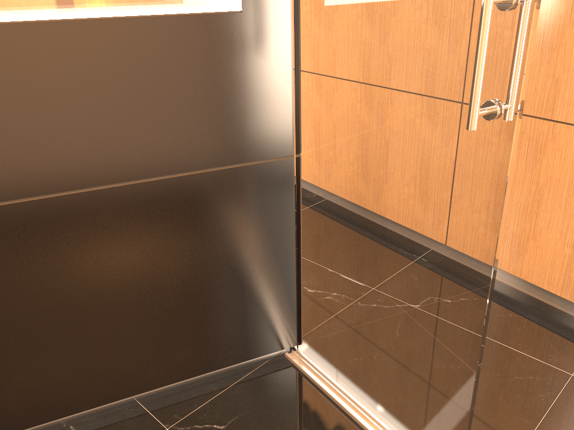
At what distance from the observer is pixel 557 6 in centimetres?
223

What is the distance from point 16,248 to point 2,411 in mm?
636

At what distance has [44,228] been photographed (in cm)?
169

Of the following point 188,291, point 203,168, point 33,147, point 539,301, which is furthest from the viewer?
point 539,301

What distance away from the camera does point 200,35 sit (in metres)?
1.67

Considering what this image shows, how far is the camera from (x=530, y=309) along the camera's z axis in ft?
8.71

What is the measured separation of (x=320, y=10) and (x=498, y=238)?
34.6 inches

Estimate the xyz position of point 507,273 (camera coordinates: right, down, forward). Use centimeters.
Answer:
(119, 32, 285)

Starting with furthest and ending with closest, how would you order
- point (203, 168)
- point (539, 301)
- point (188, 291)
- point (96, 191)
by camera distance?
point (539, 301) > point (188, 291) > point (203, 168) > point (96, 191)

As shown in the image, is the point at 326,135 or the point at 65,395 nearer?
the point at 326,135

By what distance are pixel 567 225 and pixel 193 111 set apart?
1793mm

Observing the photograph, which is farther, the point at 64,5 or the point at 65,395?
the point at 65,395

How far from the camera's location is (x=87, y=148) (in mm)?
1657

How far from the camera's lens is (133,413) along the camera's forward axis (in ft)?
6.78

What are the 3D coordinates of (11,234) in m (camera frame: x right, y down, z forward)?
(-0.87, 0.06, 1.66)

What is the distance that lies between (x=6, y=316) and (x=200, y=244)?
68 centimetres

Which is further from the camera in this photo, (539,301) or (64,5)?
(539,301)

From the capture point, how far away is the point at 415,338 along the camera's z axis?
1.67m

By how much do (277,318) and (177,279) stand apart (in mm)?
499

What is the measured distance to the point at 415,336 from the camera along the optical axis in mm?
1671

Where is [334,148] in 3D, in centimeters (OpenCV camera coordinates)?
(16, -22, 176)

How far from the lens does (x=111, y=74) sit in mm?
1606

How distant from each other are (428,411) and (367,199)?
28.2 inches
